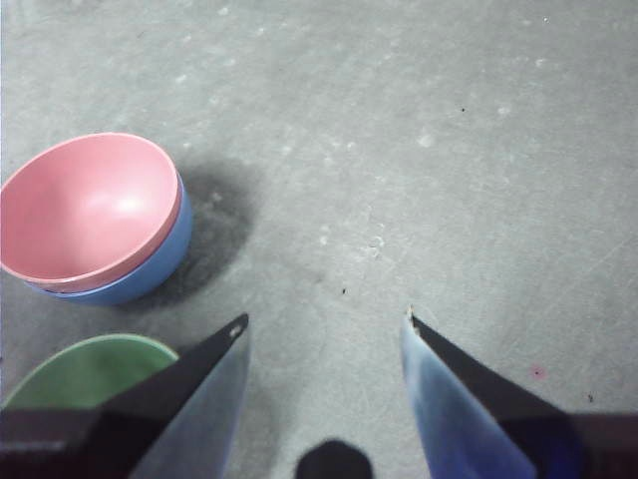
| fingertip-to-green bowl at column 91, row 370 lateral offset | left by 0.171 m |
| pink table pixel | not in view |
| fingertip-to-red bowl at column 85, row 205 lateral offset | left by 0.225 m |
